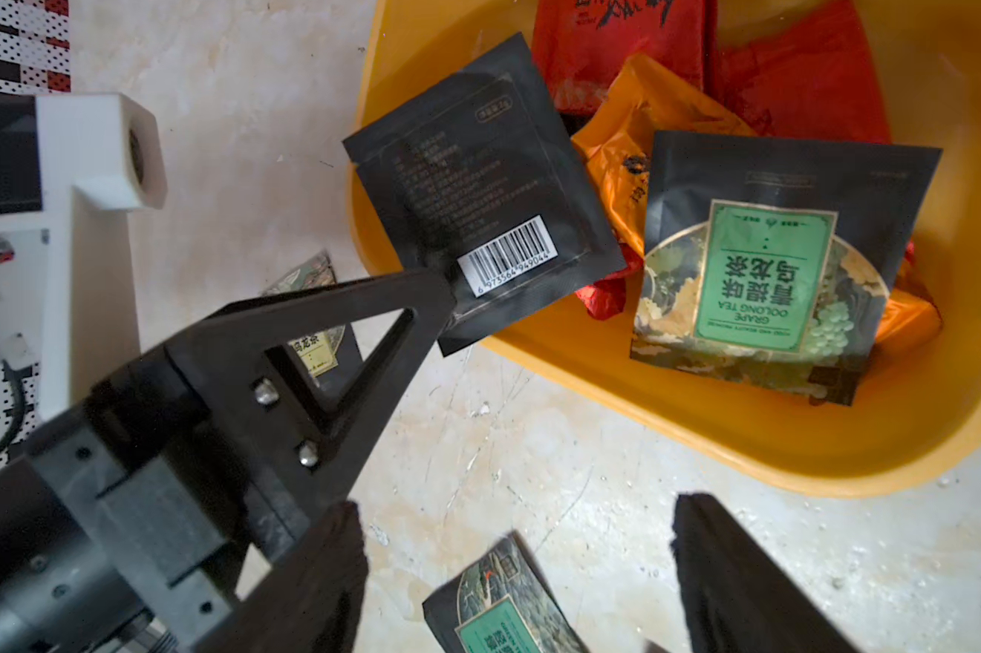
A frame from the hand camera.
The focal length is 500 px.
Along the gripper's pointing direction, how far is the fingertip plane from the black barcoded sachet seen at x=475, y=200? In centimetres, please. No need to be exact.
It's 12 cm.
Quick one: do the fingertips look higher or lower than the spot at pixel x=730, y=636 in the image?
The fingertips are higher in the image.
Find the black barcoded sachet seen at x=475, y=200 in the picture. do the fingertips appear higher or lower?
The fingertips are lower in the picture.
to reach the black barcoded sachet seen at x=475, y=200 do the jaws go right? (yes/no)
no
